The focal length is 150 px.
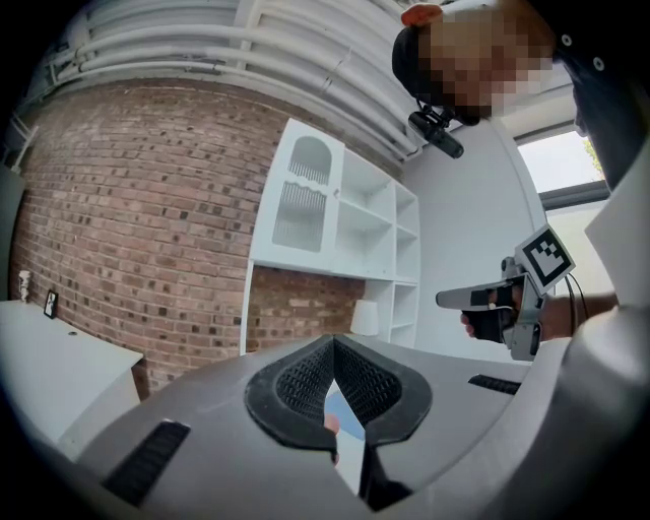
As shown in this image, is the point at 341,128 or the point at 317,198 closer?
the point at 317,198

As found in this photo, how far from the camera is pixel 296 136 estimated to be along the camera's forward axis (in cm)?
55.4

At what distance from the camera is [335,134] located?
1.09 metres

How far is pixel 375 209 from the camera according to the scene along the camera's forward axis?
989mm

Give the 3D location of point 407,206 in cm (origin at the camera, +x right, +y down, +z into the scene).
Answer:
(60.6, -40.0, 108.2)

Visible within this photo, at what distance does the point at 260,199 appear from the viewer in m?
0.77

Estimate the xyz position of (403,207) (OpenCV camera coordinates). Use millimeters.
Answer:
(585, -399, 1109)

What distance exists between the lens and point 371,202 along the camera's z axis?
3.381 feet

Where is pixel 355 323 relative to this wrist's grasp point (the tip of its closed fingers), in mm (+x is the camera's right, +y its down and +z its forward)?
(134, 294, 666)

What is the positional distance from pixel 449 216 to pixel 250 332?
1604mm

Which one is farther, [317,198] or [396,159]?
[396,159]

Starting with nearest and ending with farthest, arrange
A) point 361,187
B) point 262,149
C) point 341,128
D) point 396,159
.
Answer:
point 262,149 < point 361,187 < point 341,128 < point 396,159

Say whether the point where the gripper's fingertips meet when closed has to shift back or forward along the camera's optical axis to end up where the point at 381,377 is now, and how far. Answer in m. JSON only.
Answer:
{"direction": "back", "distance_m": 0.049}

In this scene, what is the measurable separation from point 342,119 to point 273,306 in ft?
5.04

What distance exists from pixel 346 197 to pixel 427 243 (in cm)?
81.5

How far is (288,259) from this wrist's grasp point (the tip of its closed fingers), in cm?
42.4

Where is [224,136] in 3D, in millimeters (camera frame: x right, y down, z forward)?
(-621, -727, 668)

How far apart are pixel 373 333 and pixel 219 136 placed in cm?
142.1

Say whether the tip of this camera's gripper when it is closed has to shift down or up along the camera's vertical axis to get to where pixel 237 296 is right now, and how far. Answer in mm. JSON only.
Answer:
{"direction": "down", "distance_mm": 133}

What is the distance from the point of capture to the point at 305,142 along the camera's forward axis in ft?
1.89

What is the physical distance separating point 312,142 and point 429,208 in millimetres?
1166

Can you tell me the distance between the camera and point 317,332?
0.88 metres

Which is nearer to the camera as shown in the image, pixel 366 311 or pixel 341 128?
pixel 366 311

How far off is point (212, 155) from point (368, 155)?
1.25 metres

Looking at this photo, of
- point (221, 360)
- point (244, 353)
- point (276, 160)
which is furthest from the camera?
point (221, 360)

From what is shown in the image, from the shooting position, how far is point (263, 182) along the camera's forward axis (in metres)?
0.79

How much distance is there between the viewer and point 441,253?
1.08 m
